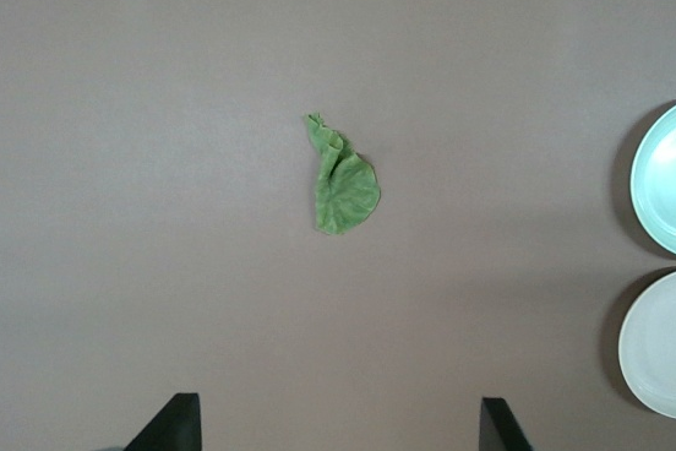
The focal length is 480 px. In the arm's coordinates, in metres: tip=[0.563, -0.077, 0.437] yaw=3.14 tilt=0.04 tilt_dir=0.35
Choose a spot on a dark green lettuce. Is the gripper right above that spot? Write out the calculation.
Dark green lettuce: at (339, 183)
Spot straight below the gripper: (375, 256)
Error right in the image ≈ -0.041 m
Error up in the image ≈ 0.093 m
Image right, in the arm's axes = (cos(yaw), sin(yaw)) = (cos(3.14), sin(3.14)) = (-1.000, 0.002)
Image up, in the arm's axes = (-sin(yaw), cos(yaw)) = (-0.002, -1.000)
Move = error right × image right + error up × image up = -0.041 × (-1.000, 0.002) + 0.093 × (-0.002, -1.000) = (0.041, -0.093) m
New position = tip + move = (0.563, -0.077) + (0.041, -0.093) = (0.604, -0.170) m
Distance to move = √(0.041² + (-0.093)²) = 0.102 m
Lined up (within 0.02 m)? 0.102 ≥ 0.02, so no
